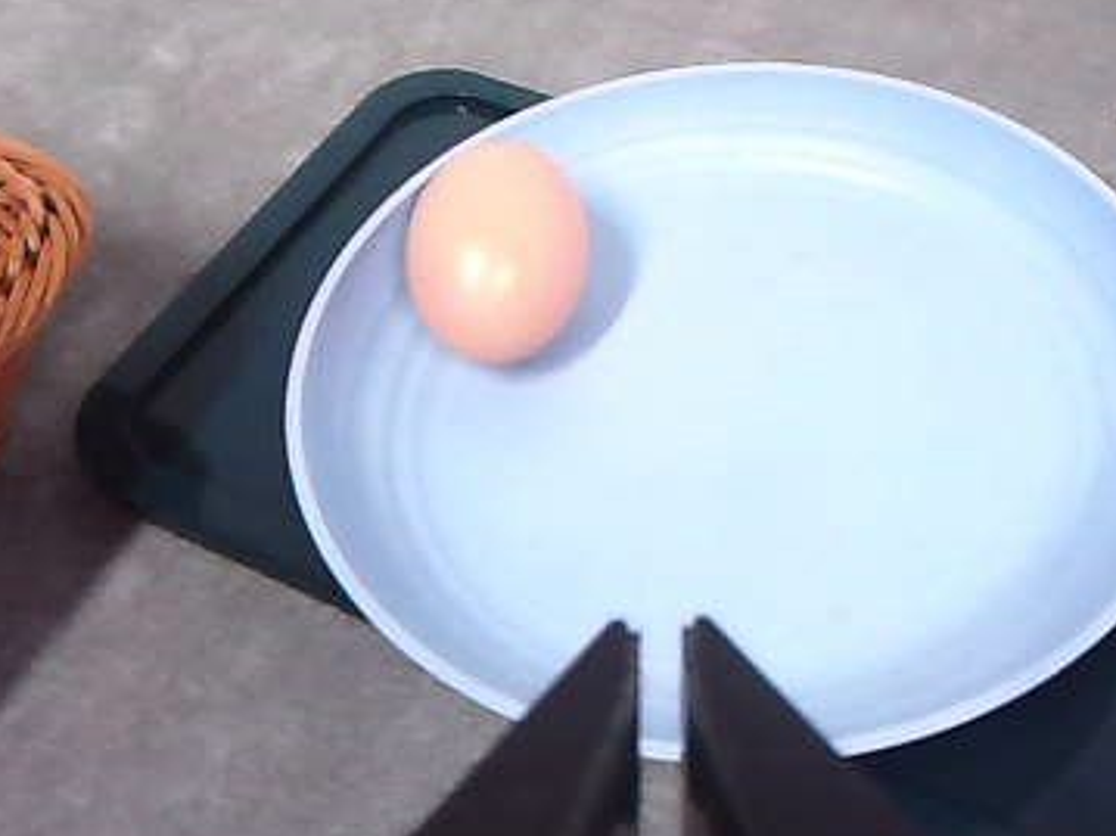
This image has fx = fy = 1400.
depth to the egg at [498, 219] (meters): 0.317
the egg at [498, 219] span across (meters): 0.042
